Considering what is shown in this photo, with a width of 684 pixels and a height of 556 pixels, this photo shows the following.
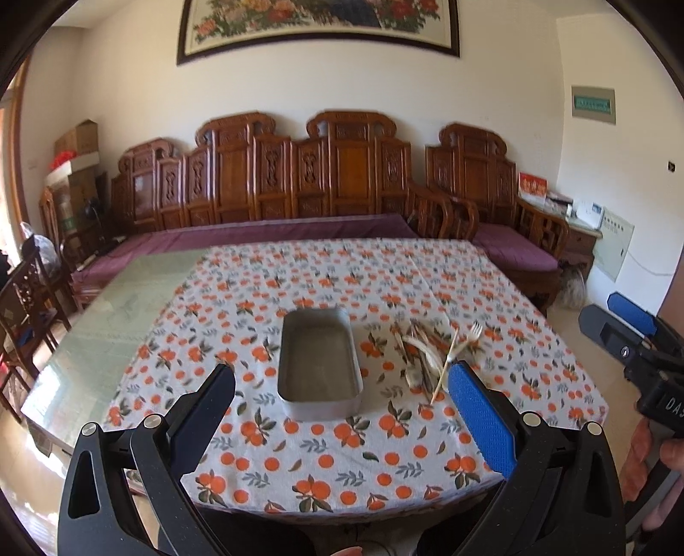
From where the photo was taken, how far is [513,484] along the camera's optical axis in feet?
0.14

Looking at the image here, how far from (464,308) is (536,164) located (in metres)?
1.76

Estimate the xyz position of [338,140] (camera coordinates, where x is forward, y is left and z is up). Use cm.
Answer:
(134.7, 1.7, 86.8)

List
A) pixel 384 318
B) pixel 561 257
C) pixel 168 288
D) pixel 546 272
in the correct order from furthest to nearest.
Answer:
pixel 561 257 → pixel 546 272 → pixel 168 288 → pixel 384 318

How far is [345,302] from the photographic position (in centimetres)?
61.5

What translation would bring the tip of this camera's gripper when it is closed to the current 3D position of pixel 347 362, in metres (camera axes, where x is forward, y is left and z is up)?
(0.328, -0.010, -0.094)

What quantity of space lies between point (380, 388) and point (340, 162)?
1.34 metres

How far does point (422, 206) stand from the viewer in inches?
49.07

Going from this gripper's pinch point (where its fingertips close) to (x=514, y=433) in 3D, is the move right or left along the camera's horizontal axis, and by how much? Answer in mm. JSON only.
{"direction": "right", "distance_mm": 55}

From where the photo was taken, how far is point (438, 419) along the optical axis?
1.163ft

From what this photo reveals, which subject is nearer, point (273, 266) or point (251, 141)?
point (273, 266)

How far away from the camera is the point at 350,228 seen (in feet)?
4.30

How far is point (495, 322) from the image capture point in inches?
21.48

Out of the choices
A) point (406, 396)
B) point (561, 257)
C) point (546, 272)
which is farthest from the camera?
point (561, 257)

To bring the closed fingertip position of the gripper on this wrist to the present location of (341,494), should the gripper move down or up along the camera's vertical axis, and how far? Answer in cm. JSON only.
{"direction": "down", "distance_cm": 22.5}

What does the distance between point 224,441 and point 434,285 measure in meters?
0.61

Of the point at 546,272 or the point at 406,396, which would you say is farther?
the point at 546,272

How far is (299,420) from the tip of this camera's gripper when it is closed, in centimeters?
28.0

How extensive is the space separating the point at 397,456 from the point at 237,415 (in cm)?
24.8

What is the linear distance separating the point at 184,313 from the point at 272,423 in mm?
379

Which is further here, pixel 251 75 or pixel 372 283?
pixel 251 75

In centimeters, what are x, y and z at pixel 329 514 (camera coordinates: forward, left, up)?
(24.3, 1.5, -28.3)

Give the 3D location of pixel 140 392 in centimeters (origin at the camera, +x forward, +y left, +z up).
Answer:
(35.8, 37.6, -19.1)

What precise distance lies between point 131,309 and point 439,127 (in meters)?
1.80

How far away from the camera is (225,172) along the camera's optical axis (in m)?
1.36

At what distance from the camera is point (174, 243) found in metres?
1.23

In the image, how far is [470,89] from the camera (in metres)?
1.19
